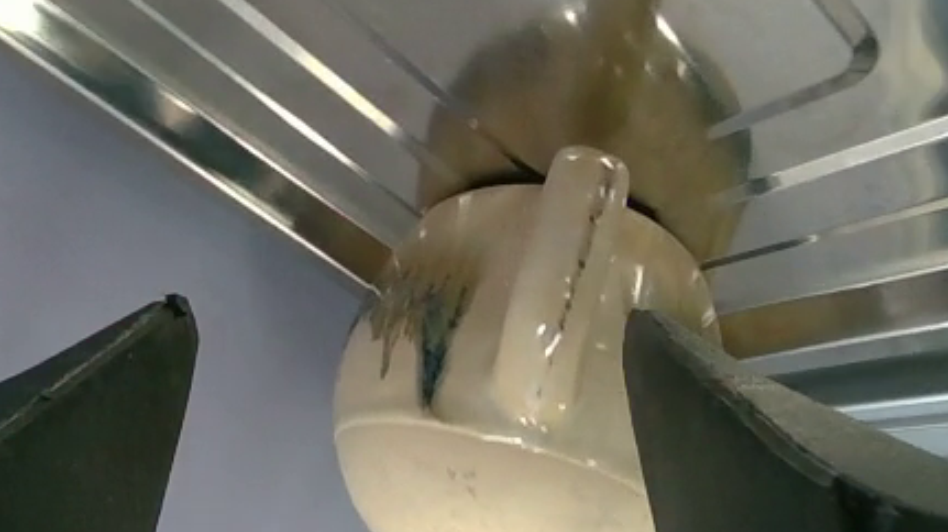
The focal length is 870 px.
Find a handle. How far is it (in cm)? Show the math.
Pixel: (561, 275)
Edges: (522, 424), (595, 152)
Span in pixels = sqrt((595 - 522)^2 + (424 - 152)^2) = 282 px
Real span ≈ 6.0 cm
Depth = focal length * real span / span in pixels = 870 * 6.0 / 282 = 18.5 cm
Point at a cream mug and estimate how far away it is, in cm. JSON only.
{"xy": [484, 429], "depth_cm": 18.2}
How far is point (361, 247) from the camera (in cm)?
27.0
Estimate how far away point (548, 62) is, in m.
0.191
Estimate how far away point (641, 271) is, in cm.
20.6
